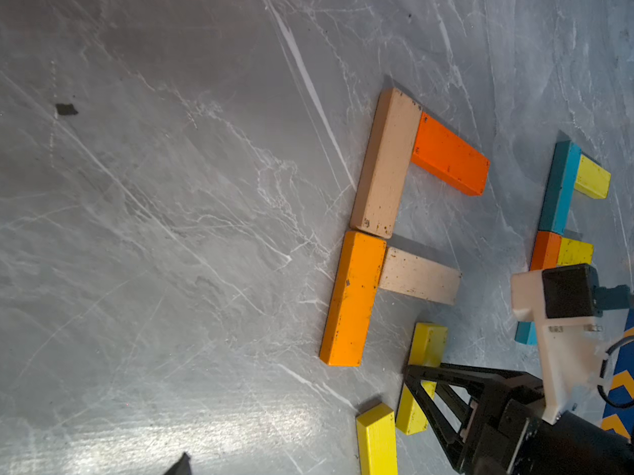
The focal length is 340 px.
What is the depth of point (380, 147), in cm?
22.3
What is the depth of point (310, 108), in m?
0.206
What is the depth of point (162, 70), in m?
0.162
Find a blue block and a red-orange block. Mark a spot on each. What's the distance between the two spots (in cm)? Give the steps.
Blue block: at (567, 154), depth ≈ 36.0 cm
Red-orange block: at (443, 154), depth ≈ 25.6 cm
Offset in the image plane ≈ 16.9 cm
Depth offset = 36.0 − 25.6 = 10.4 cm
Distance = √(offset in the image plane² + depth offset²) = √(16.9² + 10.4²) = 19.8 cm
